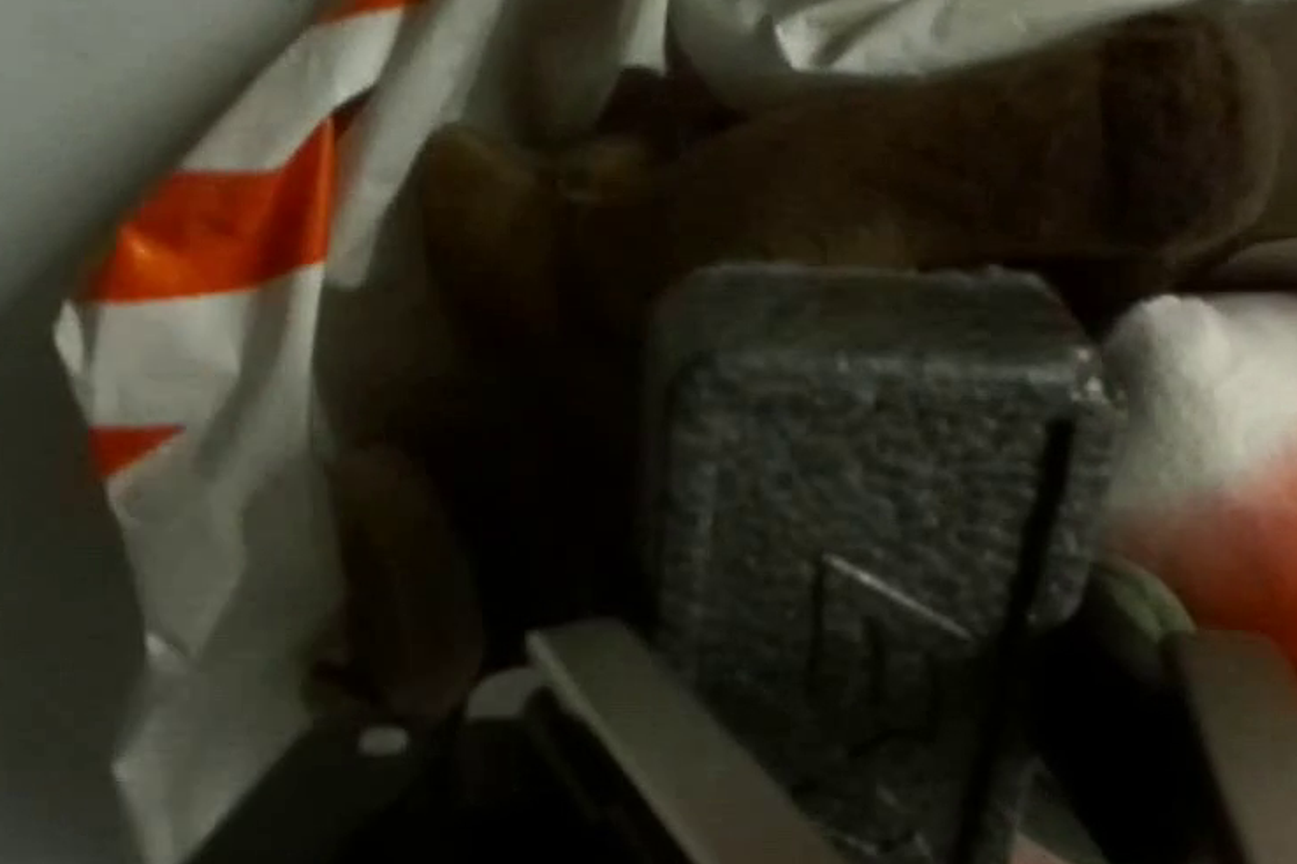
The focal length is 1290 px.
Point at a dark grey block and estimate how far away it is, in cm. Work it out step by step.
Location: (842, 412)
Opposite edges: (651, 587), (1083, 596)
Size in the image = sqrt((1083 - 651)**2 + (596 - 587)**2) = 432 px
Actual size ~ 4.8 cm
Depth = focal length * actual size / size in the image = 1290 * 4.8 / 432 = 14.3 cm
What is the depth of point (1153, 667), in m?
0.135
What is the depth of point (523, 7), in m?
0.208
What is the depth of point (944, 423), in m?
0.134
